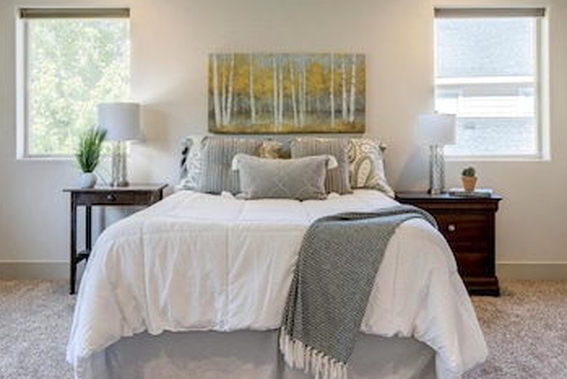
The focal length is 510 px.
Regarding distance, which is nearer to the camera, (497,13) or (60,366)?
(60,366)

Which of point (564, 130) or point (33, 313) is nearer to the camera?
point (33, 313)

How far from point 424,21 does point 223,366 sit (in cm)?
300

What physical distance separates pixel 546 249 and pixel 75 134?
3849mm

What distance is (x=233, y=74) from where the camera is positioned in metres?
3.95

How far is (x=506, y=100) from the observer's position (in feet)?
13.5

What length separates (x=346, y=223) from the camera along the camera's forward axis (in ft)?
7.24

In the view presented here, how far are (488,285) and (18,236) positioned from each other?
11.6ft

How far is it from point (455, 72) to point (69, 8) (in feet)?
10.4

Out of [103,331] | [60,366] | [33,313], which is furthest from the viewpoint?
[33,313]

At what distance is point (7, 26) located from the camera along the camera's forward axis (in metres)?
3.93

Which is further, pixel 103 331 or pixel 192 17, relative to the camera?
pixel 192 17

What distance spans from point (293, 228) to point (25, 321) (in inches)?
79.2

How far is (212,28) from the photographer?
3.95 meters

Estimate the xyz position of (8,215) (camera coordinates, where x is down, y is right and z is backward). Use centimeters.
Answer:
(19, -217, -407)

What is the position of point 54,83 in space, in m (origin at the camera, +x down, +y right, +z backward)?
(-0.87, -1.87, -4.09)

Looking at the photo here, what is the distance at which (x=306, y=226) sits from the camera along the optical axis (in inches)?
86.1

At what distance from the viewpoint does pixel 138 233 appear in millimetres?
2142

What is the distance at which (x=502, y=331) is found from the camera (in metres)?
3.07

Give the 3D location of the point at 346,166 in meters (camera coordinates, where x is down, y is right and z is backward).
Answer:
(-0.17, 0.43, -3.51)

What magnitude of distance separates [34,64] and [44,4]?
0.49 meters

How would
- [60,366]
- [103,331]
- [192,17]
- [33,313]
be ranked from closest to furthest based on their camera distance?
[103,331], [60,366], [33,313], [192,17]

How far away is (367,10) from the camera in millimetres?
3941
